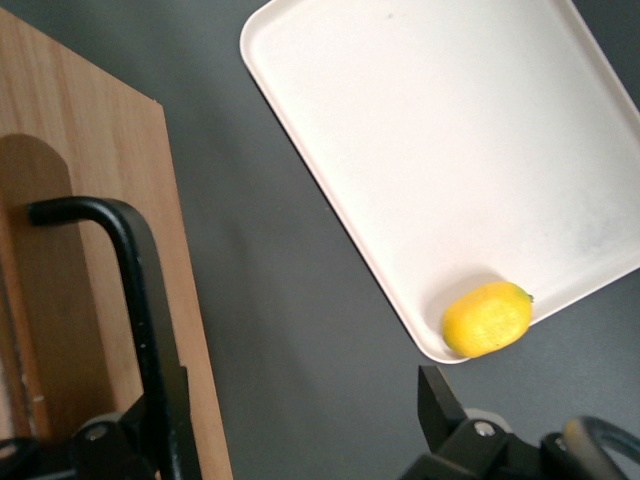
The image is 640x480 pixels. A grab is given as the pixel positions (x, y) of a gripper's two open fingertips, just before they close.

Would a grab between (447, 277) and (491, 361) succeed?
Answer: Yes

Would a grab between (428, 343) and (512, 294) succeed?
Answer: No

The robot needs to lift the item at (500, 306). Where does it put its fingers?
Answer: [[465, 272], [495, 354]]

